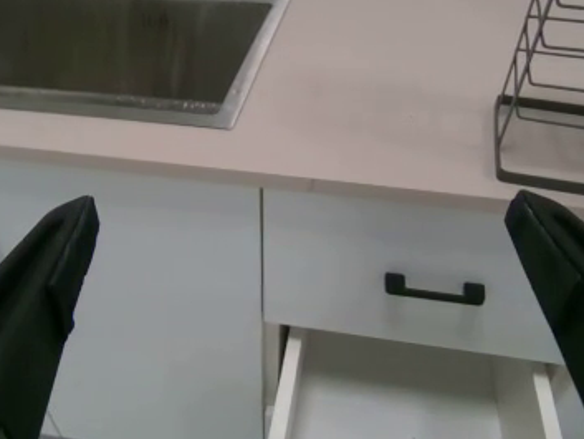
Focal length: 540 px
How far is the open drawer seen at <404, 413> from where the picture was taken in cm? No need to be exact. Leave out the unit. 75
Pixel <201, 126> is less than 70 centimeters from camera, true? Yes
Estimate how far from the lens pixel <128, 419> is. Report lengths in cm. No need to be exact. Leave out the unit. 84
How far off is pixel <379, 413> from whoever took this picture in cm? No need to be exact. Leave out the unit. 75
Is pixel <563, 401> out past 150 centimeters from the camera? No
Distance of pixel <349, 239> from the lens in cm? No need to be exact. Leave out the unit. 54
Estimate how far from the lens pixel <272, 85> is. Report lengths in cm. No need to be exact. Leave out the unit. 63
